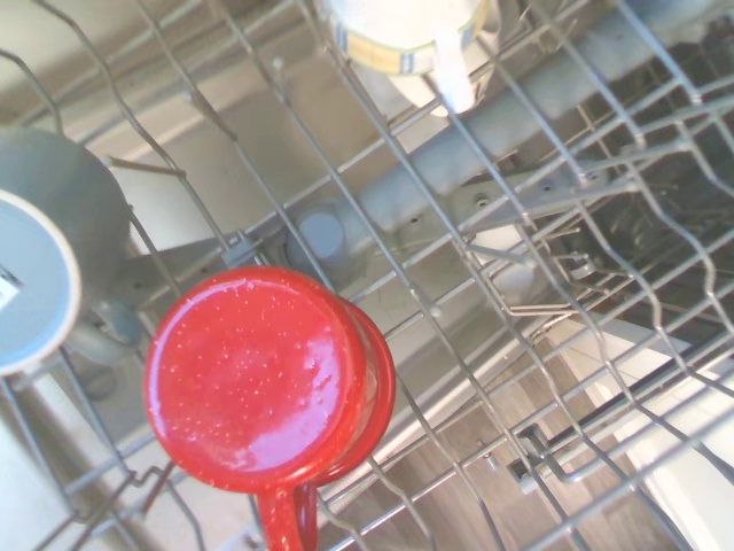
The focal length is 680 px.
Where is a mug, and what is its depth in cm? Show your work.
Location: (270, 380)
Edges: (209, 485), (326, 288)
Apparent size = √((326 - 209)² + (485 - 288)²) = 229 px
Real size ≈ 7.8 cm
Depth = focal length × real size / apparent size = 680 × 7.8 / 229 = 23.2 cm
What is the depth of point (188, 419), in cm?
23.9
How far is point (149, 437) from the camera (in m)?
0.335
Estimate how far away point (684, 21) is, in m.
0.320
